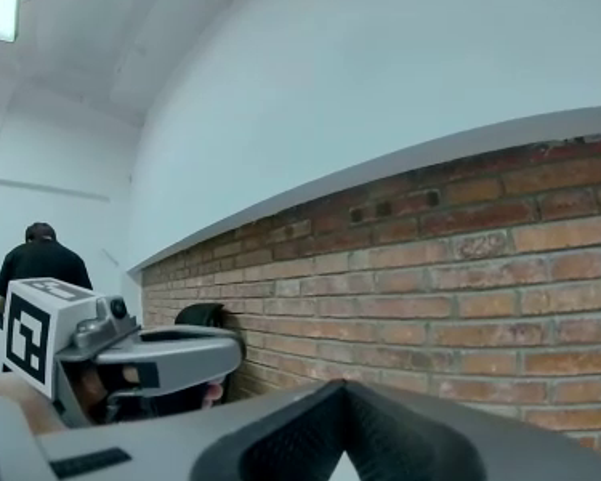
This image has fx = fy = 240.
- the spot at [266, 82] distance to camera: 66 centimeters
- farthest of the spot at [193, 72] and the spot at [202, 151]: The spot at [193, 72]
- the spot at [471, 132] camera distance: 29 centimeters
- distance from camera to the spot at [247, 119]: 69 centimeters
